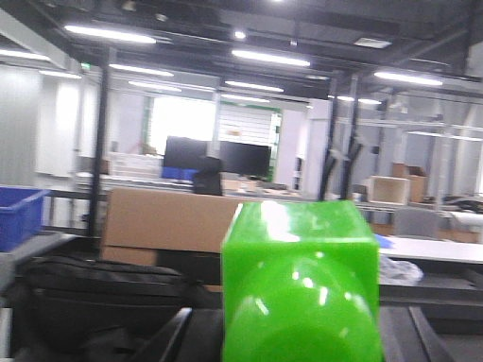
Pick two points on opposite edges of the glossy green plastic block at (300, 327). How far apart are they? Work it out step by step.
Real size: about 2.9 cm
Endpoints: (224, 328), (378, 326)
Size in the image = sqrt((378 - 224)^2 + (328 - 326)^2) = 154 px
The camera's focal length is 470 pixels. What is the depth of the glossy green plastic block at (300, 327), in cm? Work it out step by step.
Distance from the camera = focal length * real size / size in the image = 470 * 2.9 / 154 = 8.9 cm
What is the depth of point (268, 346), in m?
0.08
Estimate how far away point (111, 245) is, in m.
0.97
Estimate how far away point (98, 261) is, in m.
0.91
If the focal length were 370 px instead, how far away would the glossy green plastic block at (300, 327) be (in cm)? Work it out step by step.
Distance from the camera = focal length * real size / size in the image = 370 * 2.9 / 154 = 7.0 cm
